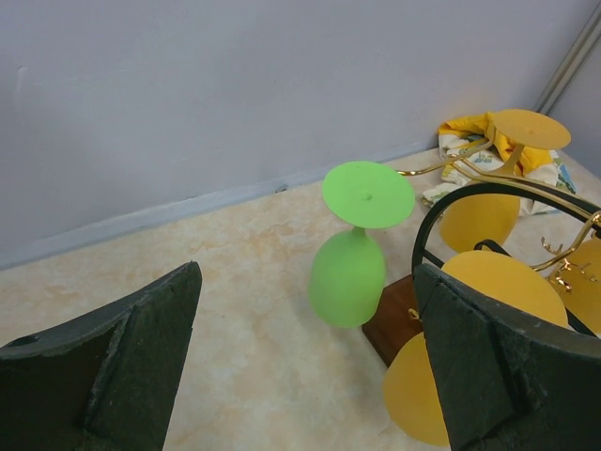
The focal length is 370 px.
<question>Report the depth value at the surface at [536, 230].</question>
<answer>About 24.7 in.</answer>
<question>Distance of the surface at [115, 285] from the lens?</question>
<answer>About 20.1 in.</answer>
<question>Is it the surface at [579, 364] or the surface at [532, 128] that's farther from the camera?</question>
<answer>The surface at [532, 128].</answer>
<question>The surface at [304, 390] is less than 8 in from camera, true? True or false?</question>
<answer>False.</answer>
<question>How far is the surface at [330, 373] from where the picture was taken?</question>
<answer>About 17.9 in.</answer>
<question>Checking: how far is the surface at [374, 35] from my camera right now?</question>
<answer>About 21.1 in.</answer>
